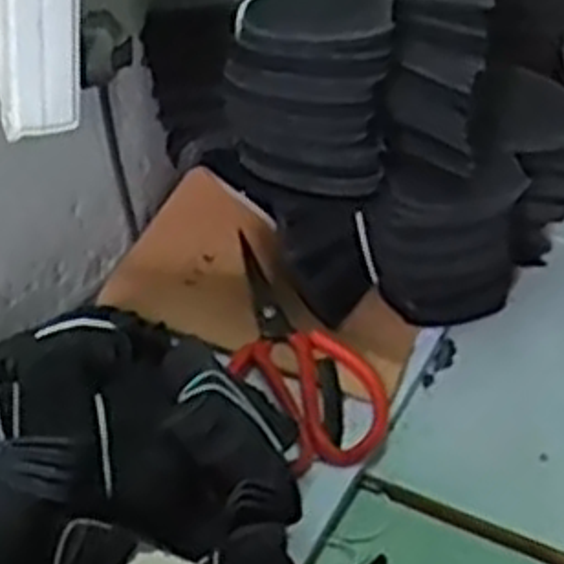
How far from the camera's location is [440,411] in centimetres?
73.5

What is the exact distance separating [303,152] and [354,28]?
0.084 m

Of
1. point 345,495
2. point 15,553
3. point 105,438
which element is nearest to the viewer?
point 15,553

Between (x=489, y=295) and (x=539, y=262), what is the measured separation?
0.279 ft

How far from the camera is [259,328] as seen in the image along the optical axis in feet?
2.408

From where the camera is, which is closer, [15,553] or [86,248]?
[15,553]

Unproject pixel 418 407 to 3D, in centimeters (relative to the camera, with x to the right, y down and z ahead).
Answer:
(8.7, 8.0, 73.8)

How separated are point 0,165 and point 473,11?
28.2cm

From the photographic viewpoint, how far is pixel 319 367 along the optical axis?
72.3cm

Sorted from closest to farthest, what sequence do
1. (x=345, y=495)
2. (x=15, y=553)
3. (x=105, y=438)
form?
1. (x=15, y=553)
2. (x=105, y=438)
3. (x=345, y=495)

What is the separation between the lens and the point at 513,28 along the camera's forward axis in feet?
2.822

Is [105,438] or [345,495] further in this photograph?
[345,495]

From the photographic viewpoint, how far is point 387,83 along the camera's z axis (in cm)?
67.4

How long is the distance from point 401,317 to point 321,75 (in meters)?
0.200

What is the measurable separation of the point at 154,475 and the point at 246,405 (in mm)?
68

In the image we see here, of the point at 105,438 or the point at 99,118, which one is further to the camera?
the point at 99,118

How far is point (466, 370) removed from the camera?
0.755 meters

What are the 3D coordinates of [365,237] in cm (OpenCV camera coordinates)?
(5.6, -3.0, 77.2)

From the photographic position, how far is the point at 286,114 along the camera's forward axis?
2.206 ft

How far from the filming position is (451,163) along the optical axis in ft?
2.316

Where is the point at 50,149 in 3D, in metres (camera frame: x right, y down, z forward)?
(-0.133, -0.076, 0.648)

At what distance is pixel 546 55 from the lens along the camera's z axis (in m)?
0.864

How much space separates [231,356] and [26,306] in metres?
0.131
